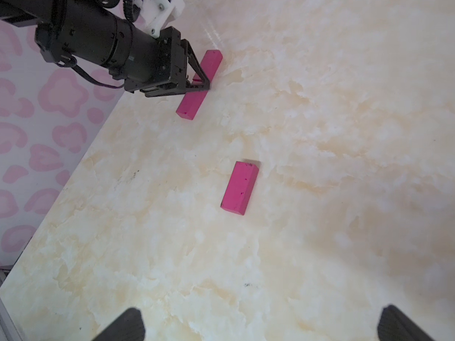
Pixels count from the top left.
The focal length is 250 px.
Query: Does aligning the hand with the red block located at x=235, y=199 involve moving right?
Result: No
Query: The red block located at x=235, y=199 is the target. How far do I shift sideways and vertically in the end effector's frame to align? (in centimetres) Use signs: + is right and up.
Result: -2.7, -6.6
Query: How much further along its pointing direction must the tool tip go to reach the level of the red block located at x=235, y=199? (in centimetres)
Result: 19.8
